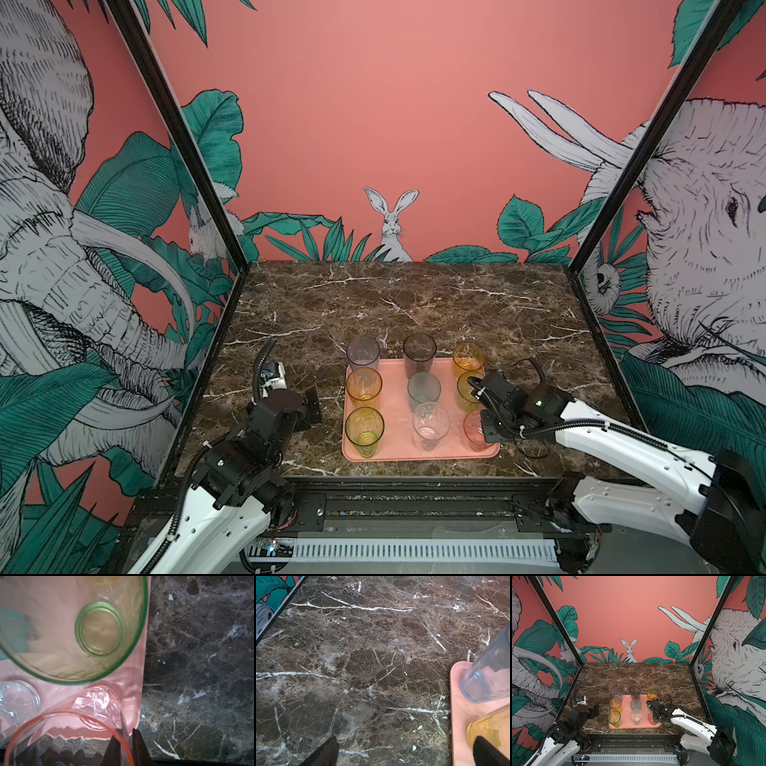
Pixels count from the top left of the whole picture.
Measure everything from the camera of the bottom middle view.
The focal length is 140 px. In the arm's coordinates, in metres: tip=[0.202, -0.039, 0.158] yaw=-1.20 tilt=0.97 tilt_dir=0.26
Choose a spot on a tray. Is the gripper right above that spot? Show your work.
Tray: pixel (458, 715)
Where the gripper would land: (388, 745)
Offset right in the image ≈ 0.124 m
Offset up in the image ≈ 0.043 m
Image right, in the arm's axes = (cos(yaw), sin(yaw)) = (cos(-1.20), sin(-1.20)) = (0.362, -0.932)
Image up, in the arm's axes = (-sin(yaw), cos(yaw)) = (0.932, 0.362)
Move = offset right * image right + offset up * image up = 0.124 * (0.362, -0.932) + 0.043 * (0.932, 0.362) = (0.085, -0.100) m
Goal = tip + move = (0.202, -0.039) + (0.085, -0.100) = (0.287, -0.139) m
Length of the move = sqrt(0.085^2 + (-0.100)^2) = 0.131 m
Lined up (within 0.02 m)? 0.131 >= 0.02, so no
